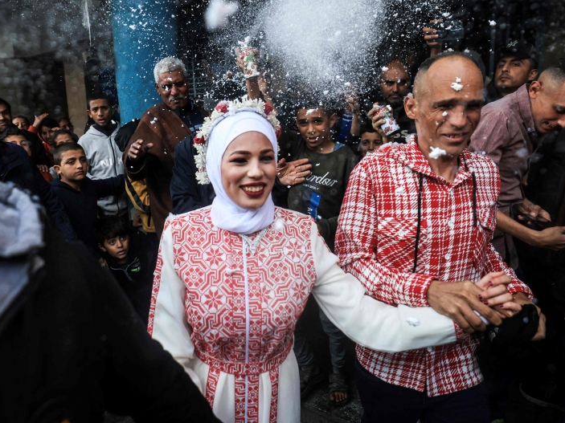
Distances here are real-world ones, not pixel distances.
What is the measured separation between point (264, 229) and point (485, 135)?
1.69 meters

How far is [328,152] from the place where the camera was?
10.4 ft

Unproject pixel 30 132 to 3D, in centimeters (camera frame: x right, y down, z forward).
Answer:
(-285, -90, 439)

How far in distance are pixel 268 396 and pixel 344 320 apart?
413mm

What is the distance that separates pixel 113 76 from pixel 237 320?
5.02 metres

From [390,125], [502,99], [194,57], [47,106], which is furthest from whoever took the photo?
[47,106]

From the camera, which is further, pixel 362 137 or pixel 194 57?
pixel 194 57

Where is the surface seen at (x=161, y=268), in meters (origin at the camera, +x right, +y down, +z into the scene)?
(-0.47, 0.22, 1.55)

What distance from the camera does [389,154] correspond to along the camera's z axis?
181 centimetres

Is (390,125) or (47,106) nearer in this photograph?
(390,125)

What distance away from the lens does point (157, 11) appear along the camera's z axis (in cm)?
479

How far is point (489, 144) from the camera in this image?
2490mm

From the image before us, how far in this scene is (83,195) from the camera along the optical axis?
3.50 metres

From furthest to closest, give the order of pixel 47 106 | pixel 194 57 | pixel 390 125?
pixel 47 106 → pixel 194 57 → pixel 390 125

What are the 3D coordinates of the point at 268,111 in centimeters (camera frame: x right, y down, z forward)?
(-6, -46, 183)

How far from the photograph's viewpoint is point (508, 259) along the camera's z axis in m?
2.77

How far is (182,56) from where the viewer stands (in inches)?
224

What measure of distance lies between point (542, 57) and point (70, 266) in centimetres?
599

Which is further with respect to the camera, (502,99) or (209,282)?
(502,99)

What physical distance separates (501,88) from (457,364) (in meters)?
2.89

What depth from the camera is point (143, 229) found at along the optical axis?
3791 millimetres

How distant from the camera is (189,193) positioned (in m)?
2.74

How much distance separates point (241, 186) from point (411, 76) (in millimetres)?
3354
